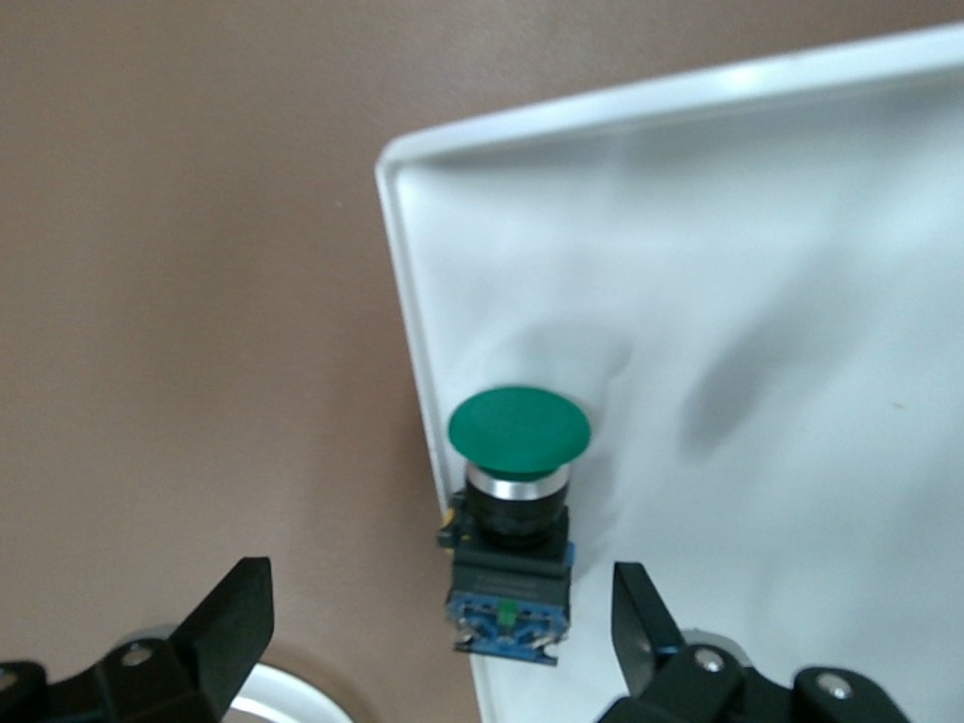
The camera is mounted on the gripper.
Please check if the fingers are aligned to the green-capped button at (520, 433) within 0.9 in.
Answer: No
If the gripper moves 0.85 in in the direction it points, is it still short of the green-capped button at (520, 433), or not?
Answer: Yes
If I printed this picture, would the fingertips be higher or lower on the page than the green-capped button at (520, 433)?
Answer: Lower
